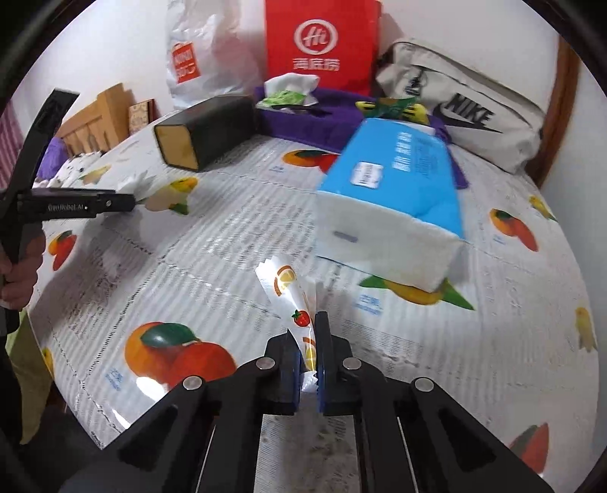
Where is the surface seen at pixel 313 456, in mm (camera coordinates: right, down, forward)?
(2, 97, 83)

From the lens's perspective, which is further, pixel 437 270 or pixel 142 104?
pixel 142 104

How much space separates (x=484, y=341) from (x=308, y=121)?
288 millimetres

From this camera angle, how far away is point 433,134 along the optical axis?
0.767ft

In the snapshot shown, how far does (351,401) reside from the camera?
0.201ft

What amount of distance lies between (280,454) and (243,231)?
15.3 centimetres

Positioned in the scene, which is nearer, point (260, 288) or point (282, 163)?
point (260, 288)

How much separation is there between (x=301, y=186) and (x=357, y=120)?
0.225 meters

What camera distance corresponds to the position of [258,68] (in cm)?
39.5

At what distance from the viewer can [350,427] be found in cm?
9.3

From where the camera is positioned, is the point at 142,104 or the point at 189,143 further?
the point at 142,104

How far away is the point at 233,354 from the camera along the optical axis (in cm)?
11.7

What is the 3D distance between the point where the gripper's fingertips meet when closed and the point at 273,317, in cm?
2.2

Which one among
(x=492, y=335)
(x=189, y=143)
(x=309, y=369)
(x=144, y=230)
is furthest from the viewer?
(x=189, y=143)

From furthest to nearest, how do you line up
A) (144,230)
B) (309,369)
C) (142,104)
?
(142,104) > (144,230) > (309,369)

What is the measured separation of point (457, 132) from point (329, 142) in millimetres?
265

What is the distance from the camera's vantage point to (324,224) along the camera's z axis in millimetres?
138

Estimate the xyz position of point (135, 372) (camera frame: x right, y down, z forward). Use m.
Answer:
(-0.107, 0.071, 0.101)

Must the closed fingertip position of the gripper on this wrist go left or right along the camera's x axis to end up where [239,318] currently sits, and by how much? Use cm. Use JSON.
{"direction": "left", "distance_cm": 4.2}

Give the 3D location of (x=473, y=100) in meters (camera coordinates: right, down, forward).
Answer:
(0.288, -0.274, 0.261)

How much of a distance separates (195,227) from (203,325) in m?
0.090

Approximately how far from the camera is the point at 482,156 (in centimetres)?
31.9

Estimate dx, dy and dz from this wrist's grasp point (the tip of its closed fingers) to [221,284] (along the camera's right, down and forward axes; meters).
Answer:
(-0.058, -0.019, 0.015)

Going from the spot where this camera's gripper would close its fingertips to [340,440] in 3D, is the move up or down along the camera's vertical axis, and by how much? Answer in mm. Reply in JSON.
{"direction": "down", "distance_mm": 55}

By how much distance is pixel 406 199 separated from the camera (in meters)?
0.116

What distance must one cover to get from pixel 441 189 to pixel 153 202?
25.8cm

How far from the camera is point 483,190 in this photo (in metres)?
0.237
